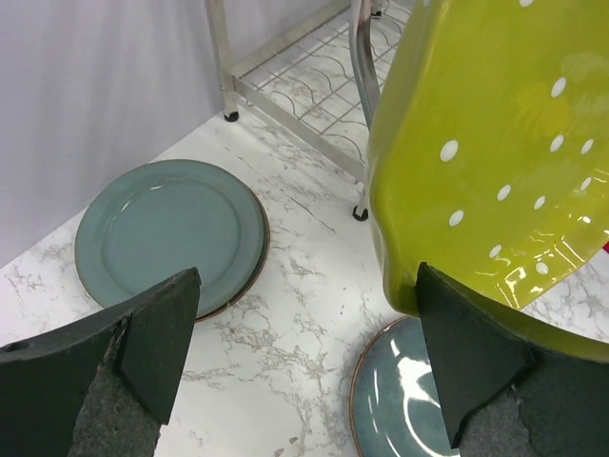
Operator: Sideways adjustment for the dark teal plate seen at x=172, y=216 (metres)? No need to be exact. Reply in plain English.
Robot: The side offset from the fingertips to the dark teal plate seen at x=172, y=216 works out to 0.17 meters left.
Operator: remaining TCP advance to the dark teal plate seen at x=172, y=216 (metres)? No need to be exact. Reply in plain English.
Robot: Measured along the approach axis, the fingertips are short of the dark teal plate seen at x=172, y=216 by 0.24 meters.
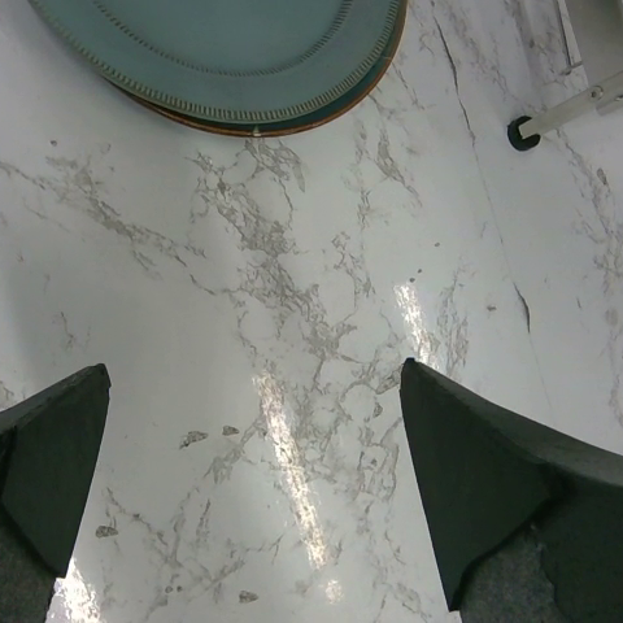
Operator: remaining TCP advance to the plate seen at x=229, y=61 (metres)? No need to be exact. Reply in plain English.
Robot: Measured along the approach axis, the fingertips are short of the plate seen at x=229, y=61 by 0.19 meters.
